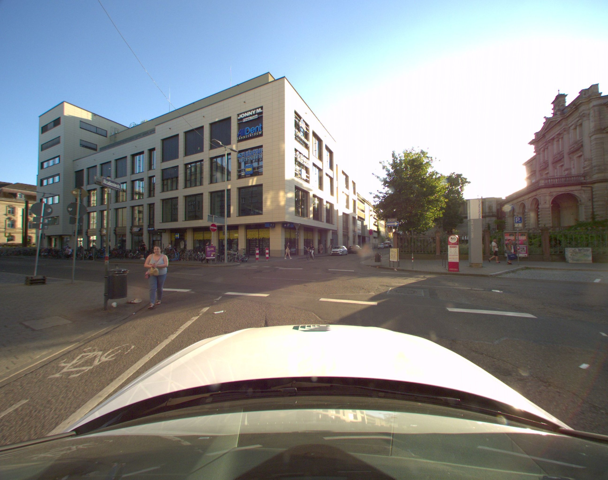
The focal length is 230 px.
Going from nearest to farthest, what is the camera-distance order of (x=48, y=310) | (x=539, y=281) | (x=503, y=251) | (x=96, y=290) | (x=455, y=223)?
(x=48, y=310) < (x=96, y=290) < (x=539, y=281) < (x=503, y=251) < (x=455, y=223)

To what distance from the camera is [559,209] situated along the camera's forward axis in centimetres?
3139

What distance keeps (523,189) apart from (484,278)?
3035cm

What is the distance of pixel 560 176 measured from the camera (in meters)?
31.1

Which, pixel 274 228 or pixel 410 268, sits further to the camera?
pixel 274 228

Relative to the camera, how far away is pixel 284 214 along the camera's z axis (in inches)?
939

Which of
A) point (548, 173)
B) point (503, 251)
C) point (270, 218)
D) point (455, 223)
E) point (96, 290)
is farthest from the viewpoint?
point (455, 223)

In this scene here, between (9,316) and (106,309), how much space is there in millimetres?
1610

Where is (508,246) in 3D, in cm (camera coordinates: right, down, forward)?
(1353, 53, 1539)

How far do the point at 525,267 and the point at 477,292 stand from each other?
35.4ft

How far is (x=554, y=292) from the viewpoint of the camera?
24.1 ft

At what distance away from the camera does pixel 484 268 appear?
564 inches

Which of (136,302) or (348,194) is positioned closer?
(136,302)

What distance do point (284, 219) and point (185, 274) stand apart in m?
13.0

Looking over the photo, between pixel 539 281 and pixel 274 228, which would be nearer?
pixel 539 281

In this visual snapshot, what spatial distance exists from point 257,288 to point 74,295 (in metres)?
5.77

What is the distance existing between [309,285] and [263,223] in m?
17.6

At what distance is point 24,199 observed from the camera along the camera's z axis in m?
79.1

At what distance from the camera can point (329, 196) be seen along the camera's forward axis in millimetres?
35886

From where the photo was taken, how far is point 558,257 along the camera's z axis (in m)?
16.2

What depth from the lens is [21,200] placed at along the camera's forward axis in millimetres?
78455

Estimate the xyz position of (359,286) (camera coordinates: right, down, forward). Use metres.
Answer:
(1.85, 1.71, 8.25)

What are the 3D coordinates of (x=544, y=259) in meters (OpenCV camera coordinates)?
(17.04, 1.47, 16.44)
